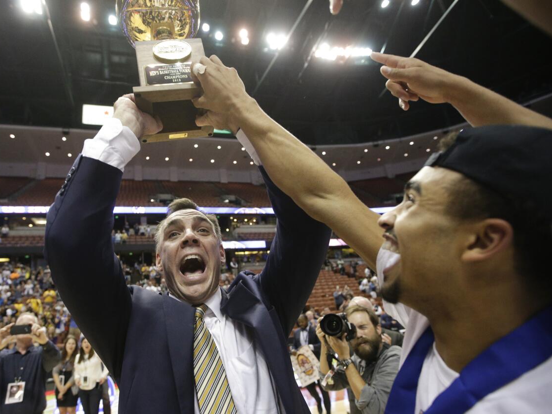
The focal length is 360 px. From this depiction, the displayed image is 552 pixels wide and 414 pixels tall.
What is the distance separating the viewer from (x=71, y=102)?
52.2 feet

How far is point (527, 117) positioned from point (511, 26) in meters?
18.9

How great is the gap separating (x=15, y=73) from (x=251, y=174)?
13404 millimetres

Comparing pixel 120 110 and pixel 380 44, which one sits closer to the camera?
pixel 120 110

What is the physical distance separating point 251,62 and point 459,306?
15.8 m

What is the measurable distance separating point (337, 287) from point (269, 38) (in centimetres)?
971

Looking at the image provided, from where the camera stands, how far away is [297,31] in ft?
37.1

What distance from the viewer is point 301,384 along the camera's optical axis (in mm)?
5147

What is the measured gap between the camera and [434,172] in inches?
27.8

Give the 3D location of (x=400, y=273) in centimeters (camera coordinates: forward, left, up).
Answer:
(71, -25, -13)

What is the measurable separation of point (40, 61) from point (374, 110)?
662 inches

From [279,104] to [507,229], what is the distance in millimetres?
17120

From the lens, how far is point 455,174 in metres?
0.67

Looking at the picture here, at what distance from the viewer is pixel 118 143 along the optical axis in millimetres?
1071

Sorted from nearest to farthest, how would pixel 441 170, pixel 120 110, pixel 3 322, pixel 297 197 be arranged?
pixel 441 170, pixel 297 197, pixel 120 110, pixel 3 322

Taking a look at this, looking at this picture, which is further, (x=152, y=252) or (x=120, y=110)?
(x=152, y=252)

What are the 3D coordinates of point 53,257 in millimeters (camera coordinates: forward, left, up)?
(957, 595, -134)

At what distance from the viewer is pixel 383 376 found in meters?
2.15

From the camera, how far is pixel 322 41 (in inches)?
436

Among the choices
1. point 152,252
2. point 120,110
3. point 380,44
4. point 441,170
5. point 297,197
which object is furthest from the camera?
point 152,252

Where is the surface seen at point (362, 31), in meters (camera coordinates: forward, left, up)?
(9.82, -2.36, 4.78)

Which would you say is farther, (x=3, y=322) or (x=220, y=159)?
(x=220, y=159)

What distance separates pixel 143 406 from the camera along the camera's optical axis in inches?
39.3
